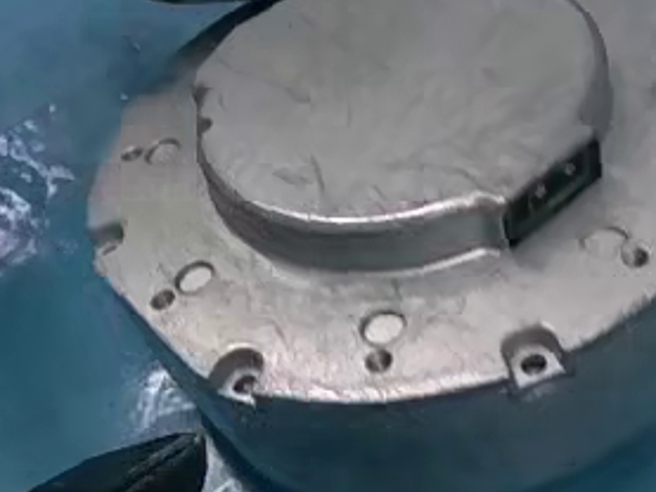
- Determine whether the spot at column 242, row 365 is located at a distance greater than 6 cm from the camera. Answer yes or no.
- Yes
- Judging from the image, how far is the spot at column 242, row 365 from the spot at column 3, row 136? Use centimetres.
- 12.2 cm
- Work out how far the spot at column 13, row 299 is from the camera's viewpoint. Use centimetres.
- 17.9 cm
- Which has the lower depth value, the spot at column 69, row 292 or the spot at column 365, row 315?
- The spot at column 365, row 315
- Estimate the distance from the camera to the spot at column 472, row 235. Use centimetres.
- 10.9 cm
- State how much farther from the camera the spot at column 3, row 136 is than the spot at column 219, row 199. Use centimetres.
- 8.7 cm
